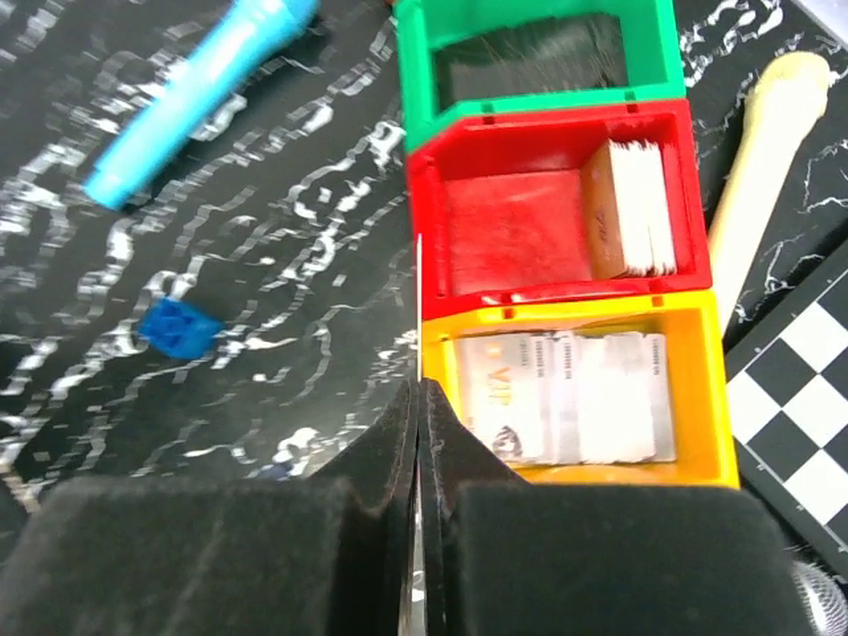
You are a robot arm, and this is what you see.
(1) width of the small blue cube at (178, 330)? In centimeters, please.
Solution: It's about 4.9 cm across.
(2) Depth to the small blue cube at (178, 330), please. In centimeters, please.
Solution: Looks like 36.4 cm.
